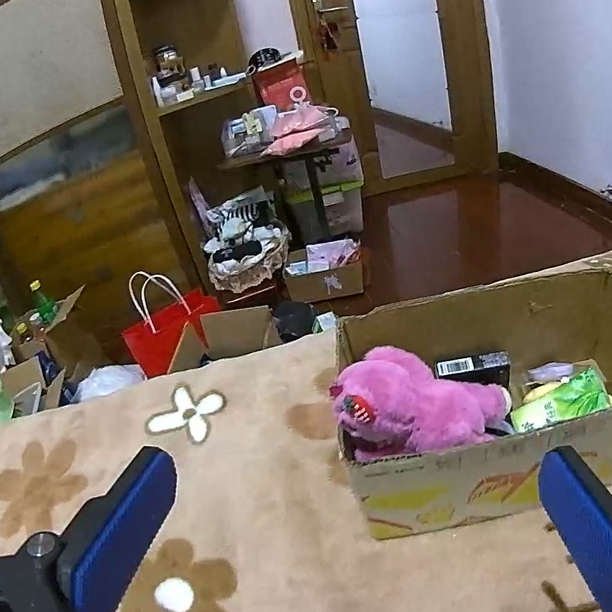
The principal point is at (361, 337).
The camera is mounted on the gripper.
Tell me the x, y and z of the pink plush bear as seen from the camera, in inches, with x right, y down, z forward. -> (1.2, 1.8, 9.6)
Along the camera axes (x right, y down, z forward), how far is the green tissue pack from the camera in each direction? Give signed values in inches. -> (5.6, 2.2, 10.8)
